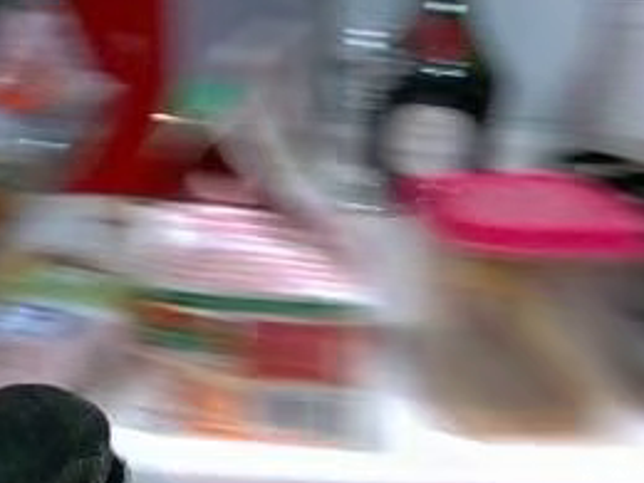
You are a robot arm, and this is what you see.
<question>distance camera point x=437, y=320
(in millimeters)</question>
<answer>285 mm</answer>
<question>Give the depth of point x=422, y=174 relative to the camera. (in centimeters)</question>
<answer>69.3 cm</answer>
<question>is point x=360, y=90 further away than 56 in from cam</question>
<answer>Nope</answer>
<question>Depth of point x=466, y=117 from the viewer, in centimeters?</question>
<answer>68.2 cm</answer>
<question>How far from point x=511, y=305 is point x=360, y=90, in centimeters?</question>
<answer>41.9 cm</answer>
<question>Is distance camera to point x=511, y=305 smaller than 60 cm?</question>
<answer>Yep</answer>
